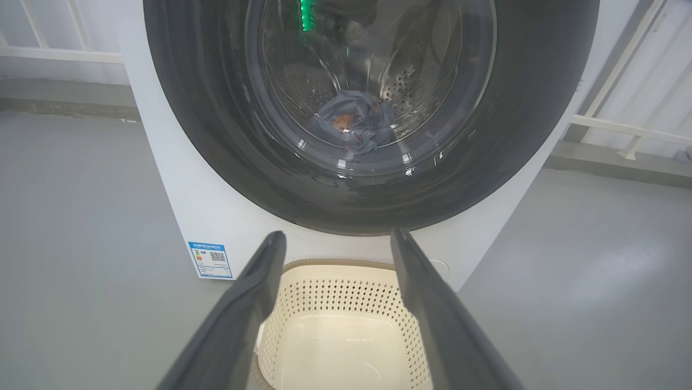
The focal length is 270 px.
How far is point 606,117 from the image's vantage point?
1.235 m

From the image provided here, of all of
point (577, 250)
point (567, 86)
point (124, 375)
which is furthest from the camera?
point (577, 250)

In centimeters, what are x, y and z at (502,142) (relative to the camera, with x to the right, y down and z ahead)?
(20.3, -6.0, 34.0)

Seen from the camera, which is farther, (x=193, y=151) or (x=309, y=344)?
(x=309, y=344)

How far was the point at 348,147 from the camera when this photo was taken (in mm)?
443

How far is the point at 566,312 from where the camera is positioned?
0.591 m

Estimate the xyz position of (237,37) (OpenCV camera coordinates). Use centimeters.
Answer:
(-12.5, -17.4, 29.9)

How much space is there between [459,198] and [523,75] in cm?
17.0

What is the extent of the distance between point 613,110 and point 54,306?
208.2cm

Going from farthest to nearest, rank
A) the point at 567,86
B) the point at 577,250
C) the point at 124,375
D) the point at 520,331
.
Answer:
the point at 577,250 > the point at 520,331 > the point at 124,375 > the point at 567,86

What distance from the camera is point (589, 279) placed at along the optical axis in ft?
2.242

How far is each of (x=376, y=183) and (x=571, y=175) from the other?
1233 millimetres

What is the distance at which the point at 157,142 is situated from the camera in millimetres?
362

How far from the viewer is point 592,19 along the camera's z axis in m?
0.252

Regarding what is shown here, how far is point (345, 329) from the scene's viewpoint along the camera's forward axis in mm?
519

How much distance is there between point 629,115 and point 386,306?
1.595 metres

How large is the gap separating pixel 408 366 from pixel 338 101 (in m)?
0.478

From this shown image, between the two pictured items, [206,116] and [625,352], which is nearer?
[206,116]

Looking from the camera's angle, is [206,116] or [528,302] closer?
[206,116]

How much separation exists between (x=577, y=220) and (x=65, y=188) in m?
1.603

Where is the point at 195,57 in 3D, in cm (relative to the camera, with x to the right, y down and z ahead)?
(-16.7, -14.5, 28.6)

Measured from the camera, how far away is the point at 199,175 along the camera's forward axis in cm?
39.4

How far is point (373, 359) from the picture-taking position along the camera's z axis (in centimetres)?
48.1
